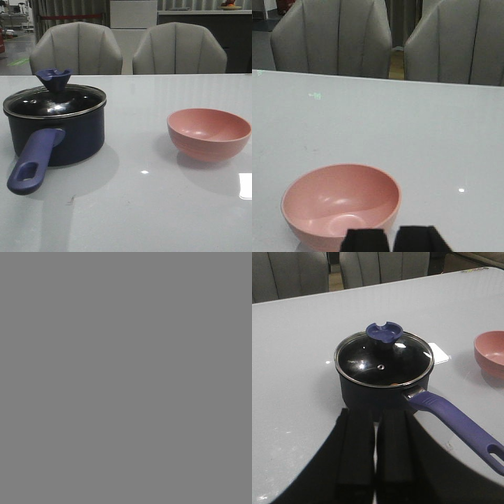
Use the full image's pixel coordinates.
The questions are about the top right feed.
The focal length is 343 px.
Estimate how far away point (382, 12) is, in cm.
126.5
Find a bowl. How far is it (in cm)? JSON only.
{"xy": [341, 202], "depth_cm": 44.3}
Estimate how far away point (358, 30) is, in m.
1.316
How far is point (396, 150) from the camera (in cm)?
59.1
